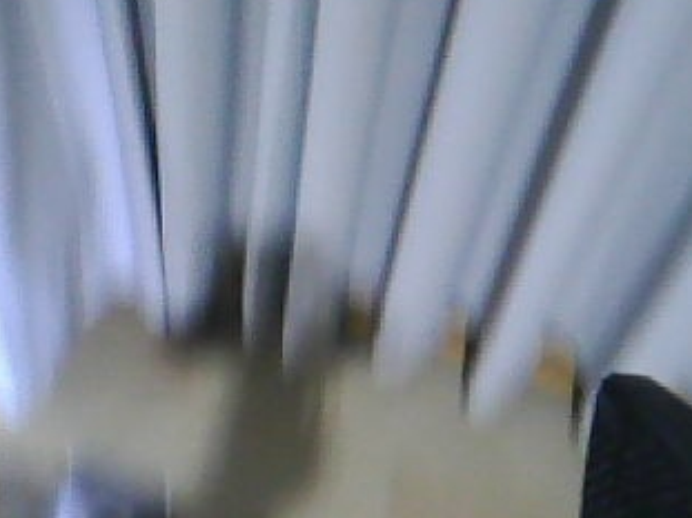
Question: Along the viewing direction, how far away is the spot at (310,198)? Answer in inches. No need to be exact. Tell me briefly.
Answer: Approximately 38 inches.

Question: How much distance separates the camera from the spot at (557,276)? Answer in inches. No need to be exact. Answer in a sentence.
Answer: It's roughly 39 inches from the lens.

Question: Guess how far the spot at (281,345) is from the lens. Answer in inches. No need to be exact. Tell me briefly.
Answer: 48 inches, roughly.

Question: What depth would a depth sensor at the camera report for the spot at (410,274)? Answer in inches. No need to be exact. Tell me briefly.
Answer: Somewhere near 42 inches.

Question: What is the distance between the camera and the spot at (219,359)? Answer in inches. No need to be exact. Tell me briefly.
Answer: 48 inches, roughly.

